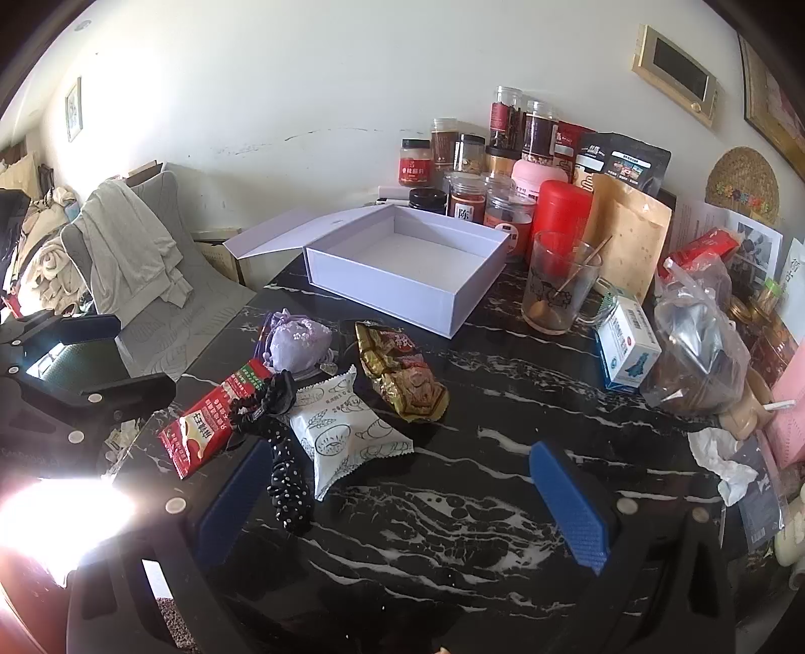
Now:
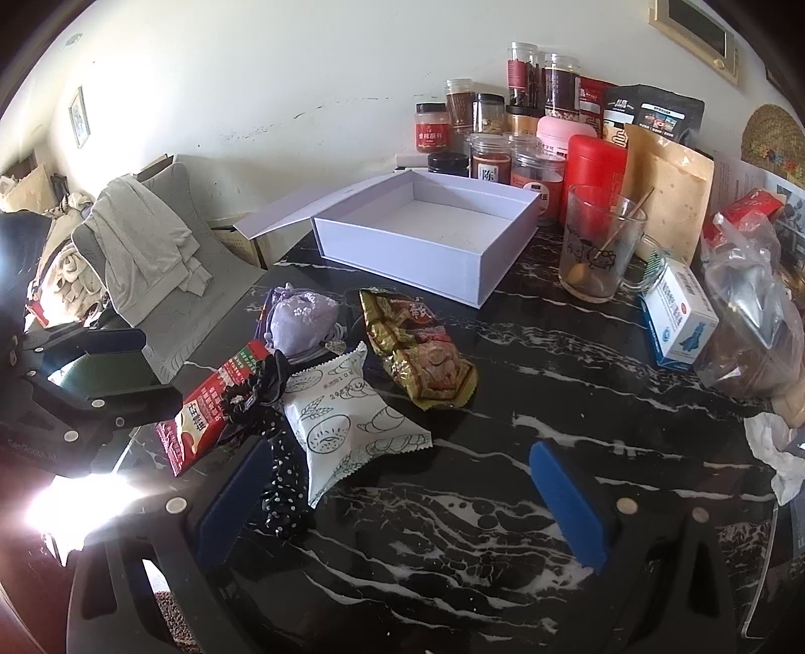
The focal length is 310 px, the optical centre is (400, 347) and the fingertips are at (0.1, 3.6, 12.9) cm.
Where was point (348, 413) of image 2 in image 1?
[348, 423]
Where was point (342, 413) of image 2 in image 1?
[344, 423]
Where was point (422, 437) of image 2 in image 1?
[406, 444]
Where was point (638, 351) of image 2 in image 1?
[589, 376]
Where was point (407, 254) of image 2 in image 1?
[391, 289]
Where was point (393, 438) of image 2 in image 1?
[383, 445]
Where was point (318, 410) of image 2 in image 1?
[323, 421]
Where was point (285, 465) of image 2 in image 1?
[291, 467]
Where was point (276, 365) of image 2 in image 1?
[286, 383]
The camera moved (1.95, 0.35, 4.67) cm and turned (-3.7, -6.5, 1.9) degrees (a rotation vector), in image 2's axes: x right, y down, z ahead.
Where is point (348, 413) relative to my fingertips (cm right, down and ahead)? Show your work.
In image 1: (348, 423)
Lens distortion: small
Corrected for the turn = (348, 423) rotated by (3.7, 6.5, -1.9) degrees = (386, 402)
Parallax in x = 386 - 348 = 38 px
Pixels from centre = 386 - 400 = -14 px
Depth = (focal length * move right - pixels from centre * move ahead) / parallax = (310 * 1.95 - (-14) * 4.67) / 38 = (604.5 - (-65.38)) / 38 = 669.88 / 38 = 17.6 cm
Right of the camera ≈ -3.1 cm
Down from the camera ≈ 3.9 cm
Offset = (right, down, depth) - fingertips = (-3.1, 3.9, 17.6) - (0.1, 3.6, 12.9) = (-3.2, 0.3, 4.7) cm
If I closed now, would that point be between the fingertips? no
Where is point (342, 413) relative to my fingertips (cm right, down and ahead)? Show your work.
In image 1: (344, 423)
Lens distortion: small
Corrected for the turn = (344, 423) rotated by (3.7, 6.5, -1.9) degrees = (382, 402)
Parallax in x = 382 - 342 = 40 px
Pixels from centre = 382 - 400 = -18 px
Depth = (focal length * move right - pixels from centre * move ahead) / parallax = (310 * 1.95 - (-18) * 4.67) / 40 = (604.5 - (-84.06)) / 40 = 688.56 / 40 = 17.2 cm
Right of the camera = (x - centre x) * depth / focal length = (342 - 400) * 17.2 / 310 = -3.2 cm
Down from the camera = (y - centre y) * depth / focal length = (413 - 347) * 17.2 / 310 = 3.7 cm
Offset = (right, down, depth) - fingertips = (-3.2, 3.7, 17.2) - (0.1, 3.6, 12.9) = (-3.3, 0.1, 4.3) cm
If I closed now, would that point be between the fingertips? no
